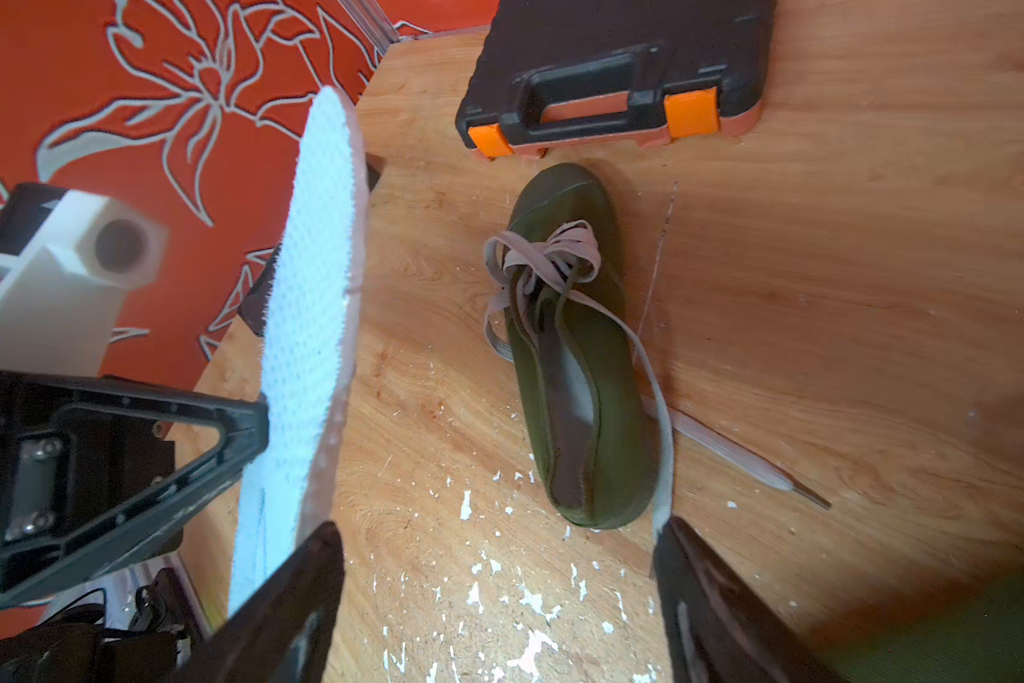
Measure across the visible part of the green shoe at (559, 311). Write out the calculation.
Real span: about 25.5 cm
Edge pixels: (529, 183), (611, 527)
Span in pixels = sqrt((611 - 529)^2 + (527 - 183)^2) = 354 px
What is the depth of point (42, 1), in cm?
42.9
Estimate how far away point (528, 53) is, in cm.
40.0
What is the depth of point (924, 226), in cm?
24.4
